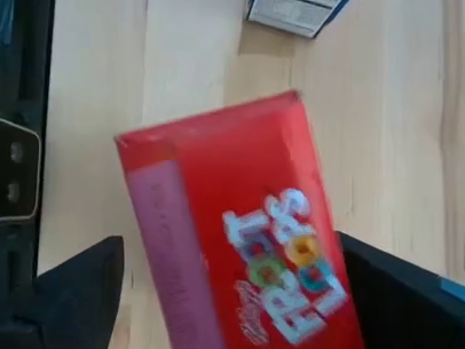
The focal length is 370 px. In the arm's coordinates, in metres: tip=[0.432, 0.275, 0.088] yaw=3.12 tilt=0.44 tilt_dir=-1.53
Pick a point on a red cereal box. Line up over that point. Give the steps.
Red cereal box: at (237, 246)
Where the gripper would land: (228, 246)
Gap right in the image ≈ 0.000 m
Gap up in the image ≈ 0.002 m
Image right, in the arm's axes = (cos(yaw), sin(yaw)) = (cos(3.12), sin(3.12)) = (-1.000, 0.022)
Image up, in the arm's axes = (-sin(yaw), cos(yaw)) = (-0.022, -1.000)
Move = gap right × image right + gap up × image up = 0.000 × (-1.000, 0.022) + 0.002 × (-0.022, -1.000) = (0.000, -0.002) m
Goal = tip + move = (0.432, 0.275) + (0.000, -0.002) = (0.432, 0.273) m
Length of the move = √(0.000² + (-0.002)²) = 0.002 m
Already lined up (within 0.02 m)? 0.002 < 0.02, so yes
